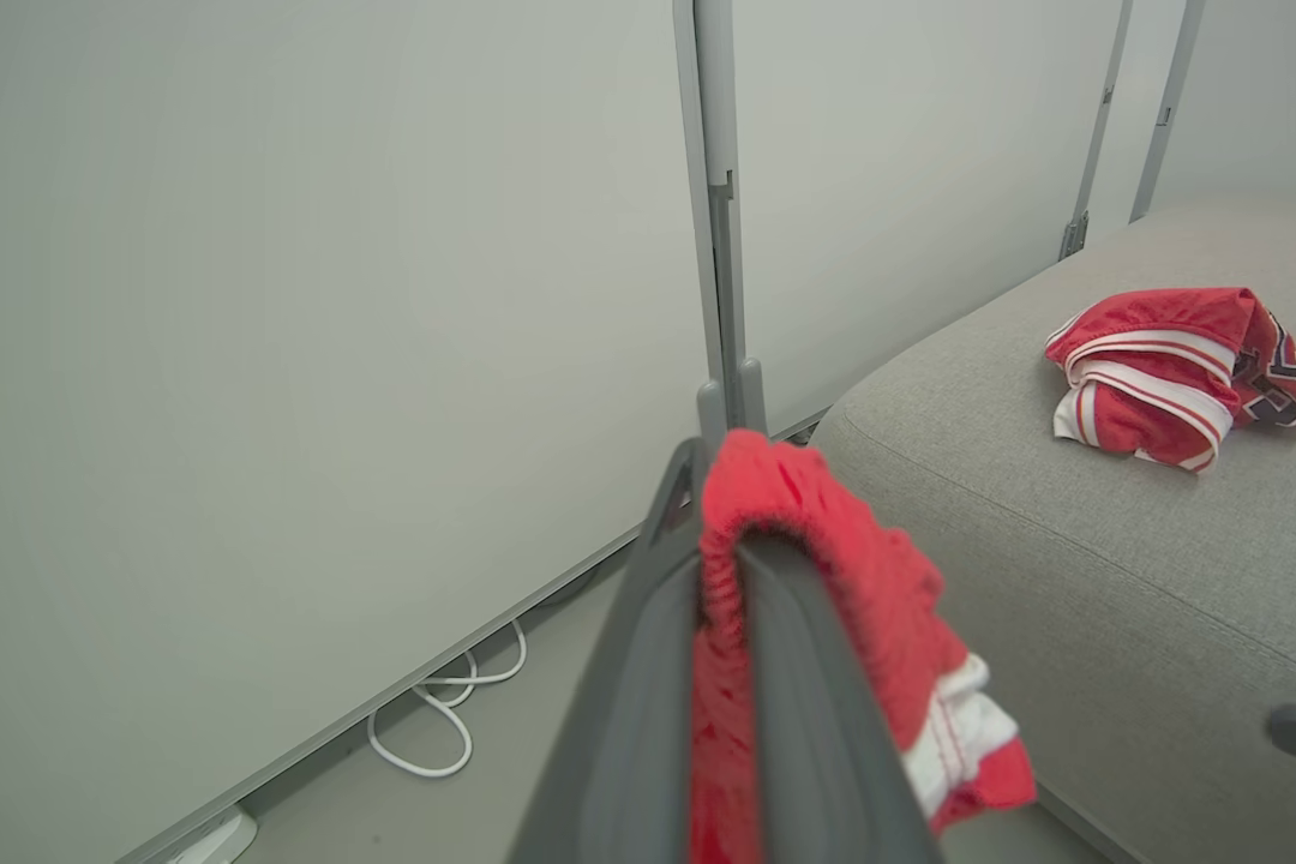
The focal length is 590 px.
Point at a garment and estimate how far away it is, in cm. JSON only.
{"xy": [1174, 355], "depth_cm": 39.5}
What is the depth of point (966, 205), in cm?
105.1
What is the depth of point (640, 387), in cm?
71.4
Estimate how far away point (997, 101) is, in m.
0.986
